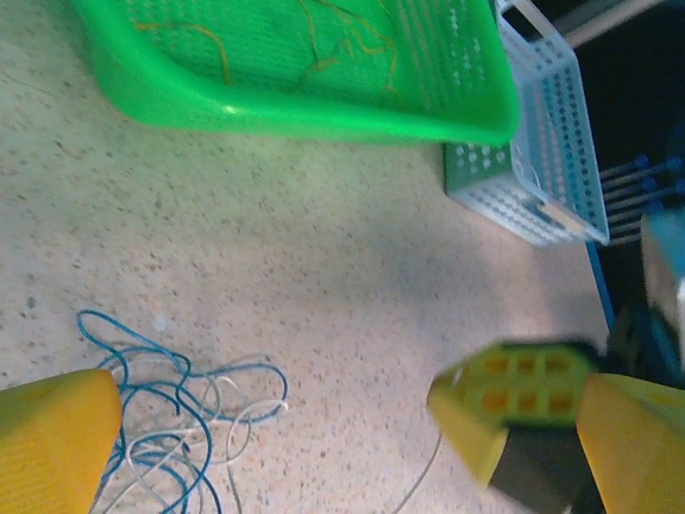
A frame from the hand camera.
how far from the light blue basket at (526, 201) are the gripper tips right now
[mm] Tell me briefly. 421 millimeters from the fingertips.
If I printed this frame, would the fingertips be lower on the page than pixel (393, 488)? No.
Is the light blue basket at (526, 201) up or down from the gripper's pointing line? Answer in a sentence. The gripper should go down.
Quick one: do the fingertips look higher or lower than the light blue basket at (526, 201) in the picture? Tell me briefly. The fingertips are lower in the picture.
